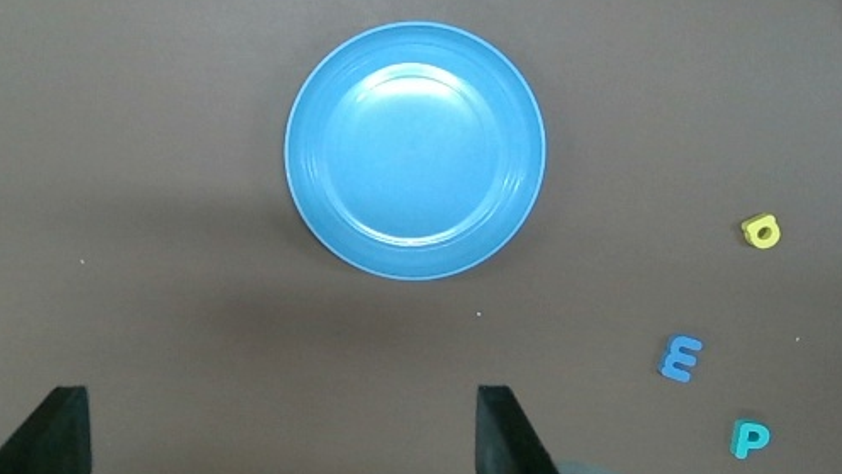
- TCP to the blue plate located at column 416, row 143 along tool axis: 35.8 cm
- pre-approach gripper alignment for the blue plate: 8.1 cm to the right / 3.8 cm up
